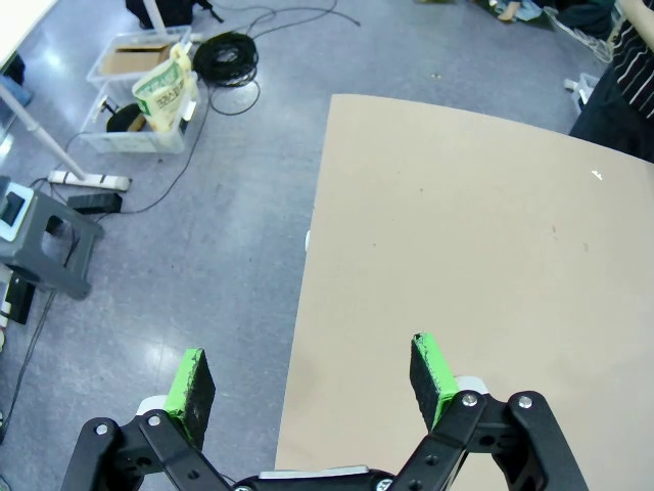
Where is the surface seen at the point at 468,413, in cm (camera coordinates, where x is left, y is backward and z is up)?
(-3.8, -8.8, -4.4)

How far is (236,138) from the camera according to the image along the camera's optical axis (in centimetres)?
155.9

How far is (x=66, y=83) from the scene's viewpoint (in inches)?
70.38

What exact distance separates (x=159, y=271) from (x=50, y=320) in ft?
2.088

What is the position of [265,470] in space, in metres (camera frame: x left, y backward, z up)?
(0.215, -1.132, -0.767)

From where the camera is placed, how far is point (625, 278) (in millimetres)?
406

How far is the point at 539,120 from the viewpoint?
1.586m

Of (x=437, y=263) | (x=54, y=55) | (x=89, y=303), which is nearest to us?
(x=437, y=263)

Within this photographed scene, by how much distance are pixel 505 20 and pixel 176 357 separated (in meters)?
2.609

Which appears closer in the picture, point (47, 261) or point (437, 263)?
point (437, 263)

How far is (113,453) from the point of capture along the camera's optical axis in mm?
77

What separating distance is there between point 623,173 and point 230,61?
1.758 meters

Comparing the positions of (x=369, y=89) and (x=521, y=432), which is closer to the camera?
(x=521, y=432)

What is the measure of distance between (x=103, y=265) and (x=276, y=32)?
1.493 metres

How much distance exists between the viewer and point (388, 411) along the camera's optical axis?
36.6cm

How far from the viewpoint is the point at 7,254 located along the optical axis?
100.2cm

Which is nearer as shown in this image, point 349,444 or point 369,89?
point 349,444

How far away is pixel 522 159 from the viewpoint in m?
0.468

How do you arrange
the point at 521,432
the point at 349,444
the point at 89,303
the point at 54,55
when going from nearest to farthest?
the point at 521,432, the point at 349,444, the point at 89,303, the point at 54,55

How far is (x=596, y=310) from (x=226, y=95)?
1722mm

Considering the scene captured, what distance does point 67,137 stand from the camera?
1.643 m

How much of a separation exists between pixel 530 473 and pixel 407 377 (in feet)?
1.046

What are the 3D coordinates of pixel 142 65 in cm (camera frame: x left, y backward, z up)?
(93.2, -155.7, 93.7)
